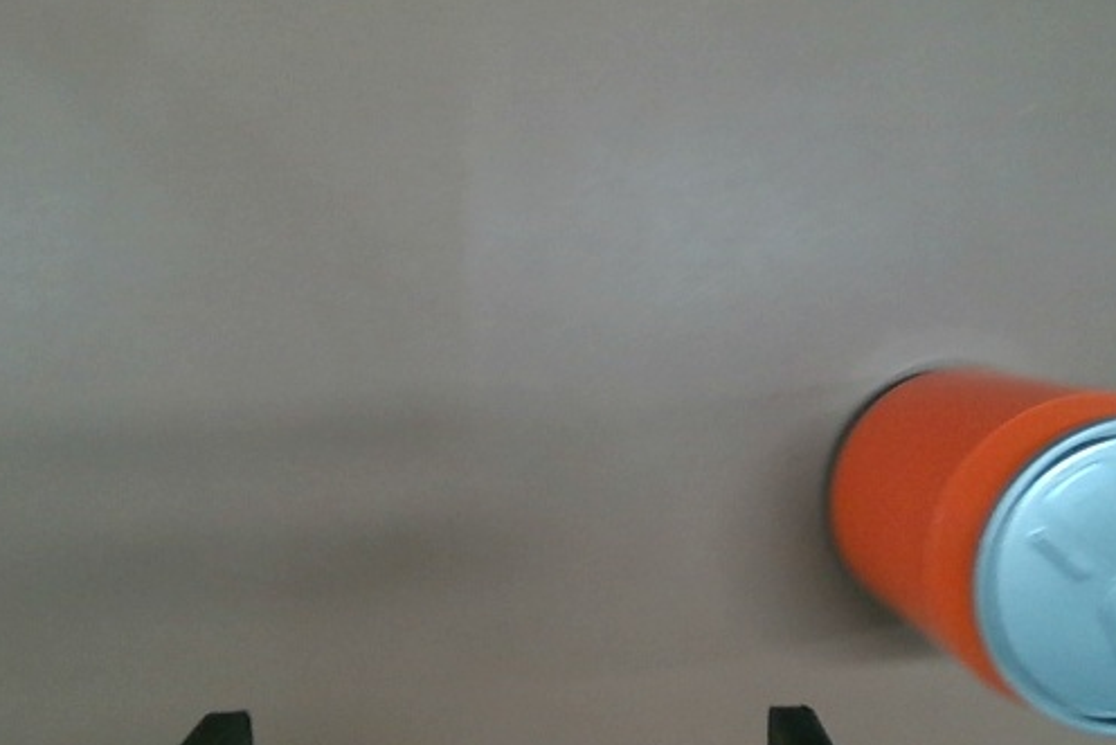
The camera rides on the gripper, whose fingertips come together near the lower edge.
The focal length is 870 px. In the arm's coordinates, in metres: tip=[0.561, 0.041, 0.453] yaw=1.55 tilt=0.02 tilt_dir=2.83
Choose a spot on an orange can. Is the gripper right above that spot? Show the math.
Orange can: at (1083, 541)
Spot straight below the gripper: (546, 425)
Gap right in the picture ≈ 0.273 m
Gap up in the picture ≈ -0.039 m
Picture right, in the arm's axes = (cos(yaw), sin(yaw)) = (cos(1.55), sin(1.55)) = (0.021, 1.000)
Picture up, in the arm's axes = (-sin(yaw), cos(yaw)) = (-1.000, 0.021)
Move = gap right * picture right + gap up * picture up = 0.273 * (0.021, 1.000) + (-0.039) * (-1.000, 0.021) = (0.045, 0.272) m
New position = tip + move = (0.561, 0.041) + (0.045, 0.272) = (0.606, 0.313) m
Length of the move = sqrt(0.045^2 + 0.272^2) = 0.276 m
Lined up (within 0.02 m)? 0.276 >= 0.02, so no
